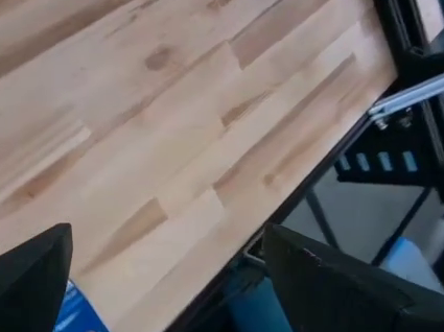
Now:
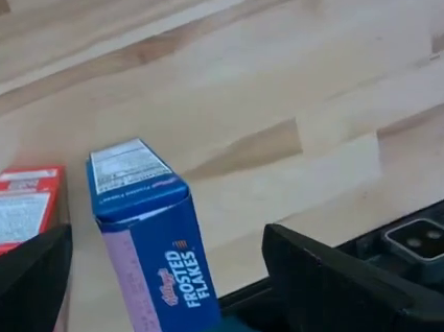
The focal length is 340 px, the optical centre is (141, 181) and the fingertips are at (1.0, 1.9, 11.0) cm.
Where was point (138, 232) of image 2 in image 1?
out of view
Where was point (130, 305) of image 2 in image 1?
out of view
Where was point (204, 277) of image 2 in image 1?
out of view
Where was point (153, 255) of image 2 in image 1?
out of view
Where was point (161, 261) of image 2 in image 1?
out of view
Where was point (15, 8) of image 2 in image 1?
out of view
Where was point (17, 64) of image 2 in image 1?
out of view
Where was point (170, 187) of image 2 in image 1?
[72, 299]
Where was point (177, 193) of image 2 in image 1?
[77, 304]
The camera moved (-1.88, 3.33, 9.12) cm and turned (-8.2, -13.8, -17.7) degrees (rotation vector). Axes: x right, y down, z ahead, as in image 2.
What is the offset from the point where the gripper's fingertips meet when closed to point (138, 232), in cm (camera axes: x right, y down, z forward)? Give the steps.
Same point in image 1: out of view, so can't triangulate
Estimated depth ≈ 13.6 cm
Right of the camera = (x - centre x) * depth / focal length = (138 - 141) * 13.6 / 340 = -0.1 cm
Down from the camera = (y - centre y) * depth / focal length = (232 - 181) * 13.6 / 340 = 2.0 cm
From the fingertips = (right, down, depth) - fingertips = (-0.1, 2.0, 13.6) - (1.0, 1.9, 11.0) = (-1.1, 0.1, 2.6) cm
Between the fingers? no
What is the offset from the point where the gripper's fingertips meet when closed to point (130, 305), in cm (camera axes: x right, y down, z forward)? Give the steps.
Same point in image 1: out of view, so can't triangulate
Estimated depth ≈ 14.9 cm
Right of the camera = (x - centre x) * depth / focal length = (130 - 141) * 14.9 / 340 = -0.5 cm
Down from the camera = (y - centre y) * depth / focal length = (305 - 181) * 14.9 / 340 = 5.4 cm
From the fingertips = (right, down, depth) - fingertips = (-0.5, 5.4, 14.9) - (1.0, 1.9, 11.0) = (-1.5, 3.5, 3.9) cm
Between the fingers? no
